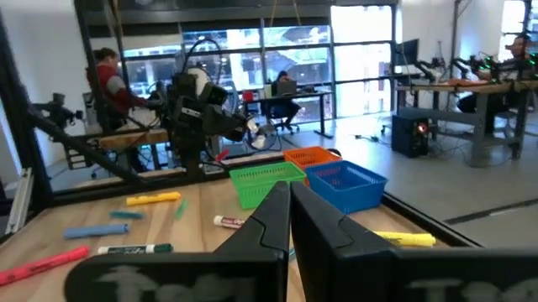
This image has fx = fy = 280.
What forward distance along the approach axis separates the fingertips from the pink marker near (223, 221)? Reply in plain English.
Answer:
Measured along the approach axis, the fingertips are short of the pink marker near (223, 221) by 32.6cm.
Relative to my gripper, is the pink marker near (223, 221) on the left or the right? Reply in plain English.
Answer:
Measured against the claw, the pink marker near (223, 221) lies left.
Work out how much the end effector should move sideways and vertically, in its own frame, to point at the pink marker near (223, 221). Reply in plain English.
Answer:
The in-plane displacement from the gripper axis to the pink marker near (223, 221) amounts to 9.2cm left and 24.6cm down.
